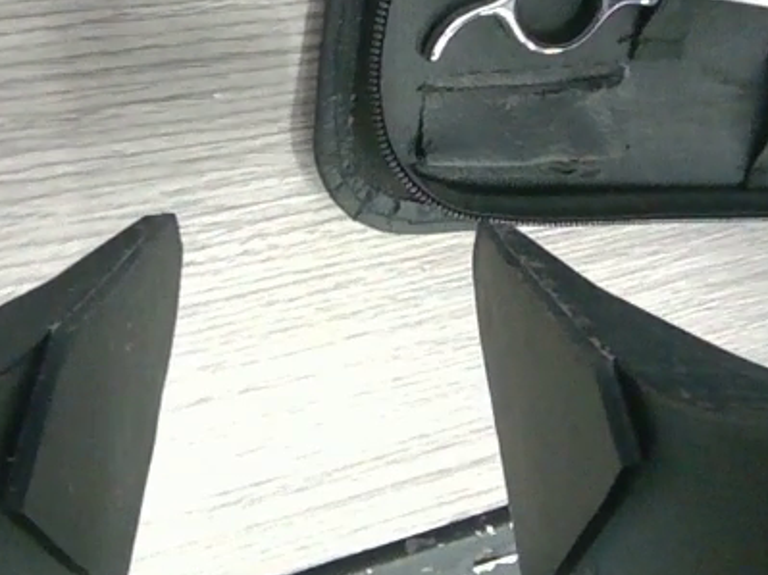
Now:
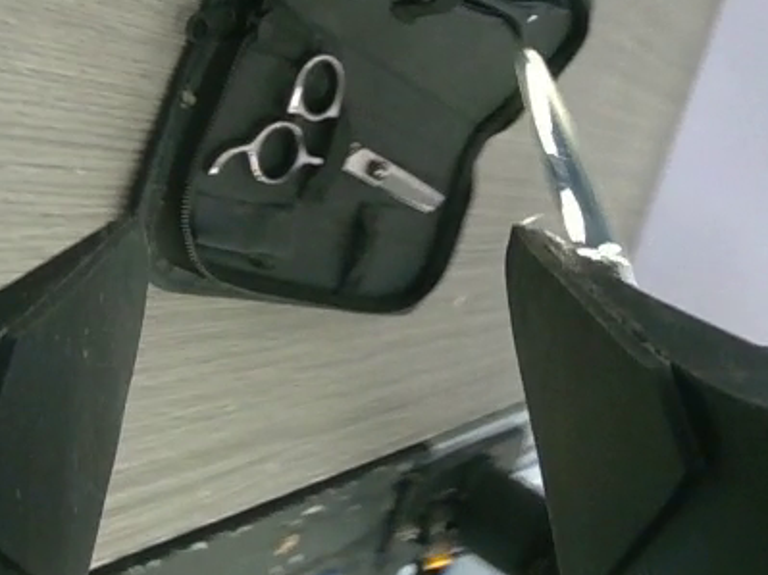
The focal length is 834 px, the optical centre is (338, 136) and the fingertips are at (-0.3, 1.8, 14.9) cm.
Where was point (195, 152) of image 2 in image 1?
[378, 38]
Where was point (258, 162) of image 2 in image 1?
[521, 24]
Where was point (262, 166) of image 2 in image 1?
[531, 28]
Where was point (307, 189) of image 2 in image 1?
[643, 44]
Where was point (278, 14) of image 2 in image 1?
out of view
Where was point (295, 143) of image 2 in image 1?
out of view
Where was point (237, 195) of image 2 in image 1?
[501, 78]
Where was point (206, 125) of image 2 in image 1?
out of view
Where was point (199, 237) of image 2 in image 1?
[432, 158]
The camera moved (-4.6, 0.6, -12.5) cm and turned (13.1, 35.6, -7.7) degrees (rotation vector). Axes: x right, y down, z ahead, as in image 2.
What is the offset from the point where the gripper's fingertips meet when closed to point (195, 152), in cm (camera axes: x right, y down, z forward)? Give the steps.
Match in image 1: (378, 38)
Lens distortion: small
Without the rotation = (378, 38) rotated by (-13.1, -35.6, 7.7) degrees = (-199, 202)
Shift in x = -199 - 195 = -394 px
Pixels from centre = -199 - 338 = -537 px
Depth = (focal length * move right - pixels from centre * move ahead) / shift = (834 * (-4.6) - (-537) * (-12.5)) / (-394) = (-3836.4 - 6712.5) / (-394) = -10548.9 / (-394) = 26.8 cm
Right of the camera = (x - centre x) * depth / focal length = (195 - 338) * 26.8 / 834 = -4.6 cm
Down from the camera = (y - centre y) * depth / focal length = (152 - 136) * 26.8 / 834 = 0.5 cm
Offset = (right, down, depth) - fingertips = (-4.6, 0.5, 26.8) - (-0.3, 1.8, 14.9) = (-4.3, -1.3, 11.9) cm
Between the fingers? no
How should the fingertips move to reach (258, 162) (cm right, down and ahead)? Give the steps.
Match in image 1: (521, 24)
Lens distortion: small
Without the rotation = (521, 24) rotated by (-13.1, -35.6, 7.7) degrees = (-20, 210)
Shift in x = -20 - 258 = -278 px
Pixels from centre = -20 - 338 = -358 px
Depth = (focal length * move right - pixels from centre * move ahead) / shift = (834 * (-4.6) - (-358) * (-12.5)) / (-278) = (-3836.4 - 4475) / (-278) = -8311.4 / (-278) = 29.9 cm
Right of the camera = (x - centre x) * depth / focal length = (258 - 338) * 29.9 / 834 = -2.9 cm
Down from the camera = (y - centre y) * depth / focal length = (162 - 136) * 29.9 / 834 = 0.9 cm
Offset = (right, down, depth) - fingertips = (-2.9, 0.9, 29.9) - (-0.3, 1.8, 14.9) = (-2.6, -0.9, 15.0) cm
Between the fingers? no
